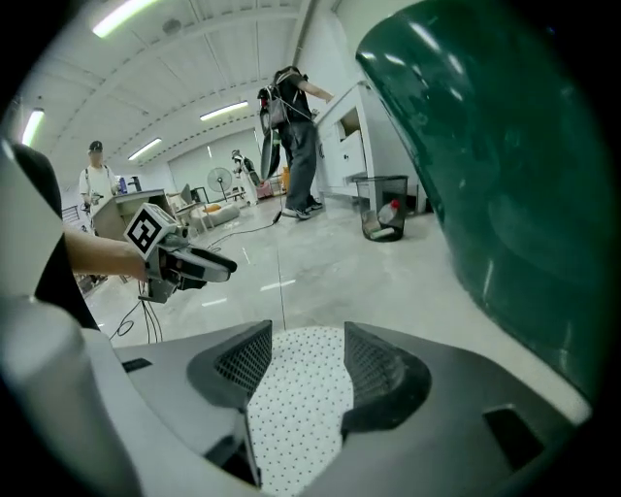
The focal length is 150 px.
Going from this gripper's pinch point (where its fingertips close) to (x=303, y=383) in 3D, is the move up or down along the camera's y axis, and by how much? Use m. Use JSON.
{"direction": "down", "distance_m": 0.184}

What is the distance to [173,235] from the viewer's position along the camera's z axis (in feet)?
0.653

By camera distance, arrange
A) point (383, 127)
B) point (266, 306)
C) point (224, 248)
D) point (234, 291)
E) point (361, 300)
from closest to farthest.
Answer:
point (361, 300) → point (266, 306) → point (234, 291) → point (383, 127) → point (224, 248)

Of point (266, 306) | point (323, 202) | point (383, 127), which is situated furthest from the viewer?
point (323, 202)

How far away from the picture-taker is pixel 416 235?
1.953 feet

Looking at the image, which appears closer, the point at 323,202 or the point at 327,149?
the point at 327,149

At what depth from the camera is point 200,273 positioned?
20.0 cm

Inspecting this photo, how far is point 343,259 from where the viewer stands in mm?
550

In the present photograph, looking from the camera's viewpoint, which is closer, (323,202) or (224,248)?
(224,248)

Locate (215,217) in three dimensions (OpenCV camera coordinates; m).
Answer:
(-1.460, -0.484, 2.070)

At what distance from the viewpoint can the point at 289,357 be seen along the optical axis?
255 millimetres

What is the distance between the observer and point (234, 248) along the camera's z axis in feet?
3.114

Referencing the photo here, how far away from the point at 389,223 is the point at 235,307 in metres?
0.665

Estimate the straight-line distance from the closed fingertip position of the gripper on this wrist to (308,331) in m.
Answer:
0.241

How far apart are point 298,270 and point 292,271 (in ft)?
0.077

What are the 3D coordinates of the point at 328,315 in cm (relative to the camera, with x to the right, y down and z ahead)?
(4.8, 16.5, 33.9)

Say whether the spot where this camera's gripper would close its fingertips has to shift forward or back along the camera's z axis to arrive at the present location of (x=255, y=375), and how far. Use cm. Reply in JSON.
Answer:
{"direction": "back", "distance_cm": 2.5}

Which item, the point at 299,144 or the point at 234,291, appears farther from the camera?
the point at 299,144

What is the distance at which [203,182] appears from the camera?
4286 mm

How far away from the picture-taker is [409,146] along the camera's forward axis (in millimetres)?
280

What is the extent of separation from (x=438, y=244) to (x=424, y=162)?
1.277 ft

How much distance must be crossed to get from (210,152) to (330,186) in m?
5.408

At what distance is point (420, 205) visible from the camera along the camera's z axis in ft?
2.811

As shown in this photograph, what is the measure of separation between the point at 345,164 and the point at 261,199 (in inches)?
181.49

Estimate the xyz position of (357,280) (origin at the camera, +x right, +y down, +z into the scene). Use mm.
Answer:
(150, 96, 432)

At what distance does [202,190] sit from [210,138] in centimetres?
194.5

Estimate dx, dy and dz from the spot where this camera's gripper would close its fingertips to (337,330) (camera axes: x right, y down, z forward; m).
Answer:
(0.069, 0.126, 0.187)
